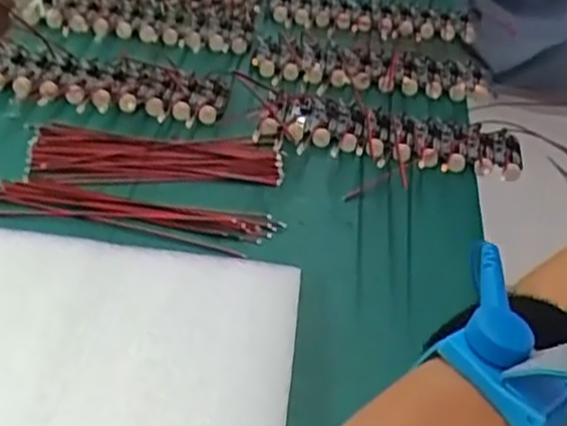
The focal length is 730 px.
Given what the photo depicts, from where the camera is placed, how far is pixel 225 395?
11.00 inches

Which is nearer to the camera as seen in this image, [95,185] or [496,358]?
[496,358]

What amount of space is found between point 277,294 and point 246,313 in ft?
0.058

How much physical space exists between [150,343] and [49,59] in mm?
244

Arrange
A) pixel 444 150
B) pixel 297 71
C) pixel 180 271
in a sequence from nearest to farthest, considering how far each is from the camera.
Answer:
pixel 180 271, pixel 444 150, pixel 297 71

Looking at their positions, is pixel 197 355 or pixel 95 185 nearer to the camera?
pixel 197 355

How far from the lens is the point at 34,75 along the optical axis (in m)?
0.455

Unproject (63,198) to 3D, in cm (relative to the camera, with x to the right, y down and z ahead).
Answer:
(-11.1, -0.7, 37.2)

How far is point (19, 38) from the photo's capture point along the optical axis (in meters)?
0.468

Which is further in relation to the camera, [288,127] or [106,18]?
[106,18]

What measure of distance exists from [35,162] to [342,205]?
0.541 feet

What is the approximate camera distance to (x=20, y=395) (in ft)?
0.902

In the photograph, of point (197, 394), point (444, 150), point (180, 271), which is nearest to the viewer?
point (197, 394)

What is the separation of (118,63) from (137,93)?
32 millimetres

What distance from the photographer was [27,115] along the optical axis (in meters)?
0.421

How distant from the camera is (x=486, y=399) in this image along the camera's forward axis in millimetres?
174

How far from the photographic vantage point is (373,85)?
48.3cm

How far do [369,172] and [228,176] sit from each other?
0.077m

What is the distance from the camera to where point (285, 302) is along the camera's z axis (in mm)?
318

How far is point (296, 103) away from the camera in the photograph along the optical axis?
460 millimetres

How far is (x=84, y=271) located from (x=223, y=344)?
72 mm

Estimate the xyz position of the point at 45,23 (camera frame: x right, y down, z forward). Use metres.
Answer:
(-0.164, -0.130, 0.508)

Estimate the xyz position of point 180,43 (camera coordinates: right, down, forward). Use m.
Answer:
(-0.068, -0.112, 0.486)
